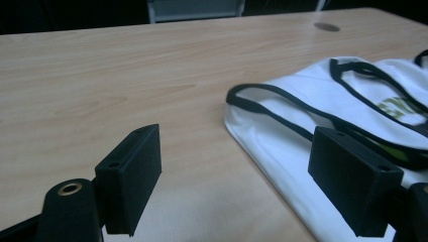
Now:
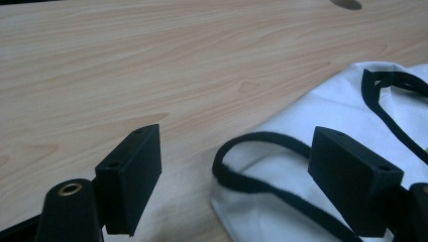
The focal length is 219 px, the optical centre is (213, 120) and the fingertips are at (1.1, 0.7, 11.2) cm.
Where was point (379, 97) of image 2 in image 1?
[342, 75]
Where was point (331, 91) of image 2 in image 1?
[308, 72]
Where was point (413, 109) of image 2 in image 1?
[373, 86]
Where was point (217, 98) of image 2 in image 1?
[228, 78]
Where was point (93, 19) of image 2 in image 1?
[140, 36]
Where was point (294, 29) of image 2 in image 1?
[285, 42]
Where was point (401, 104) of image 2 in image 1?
[363, 83]
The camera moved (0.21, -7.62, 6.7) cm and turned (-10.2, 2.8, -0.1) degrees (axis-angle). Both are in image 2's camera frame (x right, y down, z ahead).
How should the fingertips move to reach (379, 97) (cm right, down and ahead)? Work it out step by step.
In image 1: (342, 75)
Lens distortion: small
Corrected for the turn = (342, 75) rotated by (10.2, -2.8, 0.1) degrees = (335, 34)
Parallax in y = 34 - 97 = -63 px
Pixels from centre = 34 - 120 = -86 px
Depth = (focal length * move down - pixels from centre * move ahead) / parallax = (219 * (-7.62) - (-86) * 6.7) / (-63) = (-1668.78 - (-576.2)) / (-63) = -1092.58 / (-63) = 17.3 cm
Right of the camera = (x - centre x) * depth / focal length = (379 - 213) * 17.3 / 219 = 13.1 cm
Down from the camera = (y - centre y) * depth / focal length = (97 - 120) * 17.3 / 219 = -1.8 cm
From the fingertips = (right, down, depth) - fingertips = (13.1, -1.8, 17.3) - (1.1, 0.7, 11.2) = (12.0, -2.5, 6.1) cm
Between the fingers? no
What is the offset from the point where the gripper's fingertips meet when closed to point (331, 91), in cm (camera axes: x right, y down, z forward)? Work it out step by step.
In image 1: (308, 72)
Lens distortion: small
Corrected for the turn = (308, 72) rotated by (10.2, -2.8, 0.1) degrees = (301, 31)
Parallax in y = 31 - 91 = -60 px
Pixels from centre = 31 - 120 = -89 px
Depth = (focal length * move down - pixels from centre * move ahead) / parallax = (219 * (-7.62) - (-89) * 6.7) / (-60) = (-1668.78 - (-596.3)) / (-60) = -1072.48 / (-60) = 17.9 cm
Right of the camera = (x - centre x) * depth / focal length = (331 - 213) * 17.9 / 219 = 9.6 cm
Down from the camera = (y - centre y) * depth / focal length = (91 - 120) * 17.9 / 219 = -2.4 cm
From the fingertips = (right, down, depth) - fingertips = (9.6, -2.4, 17.9) - (1.1, 0.7, 11.2) = (8.5, -3.1, 6.7) cm
Between the fingers? no
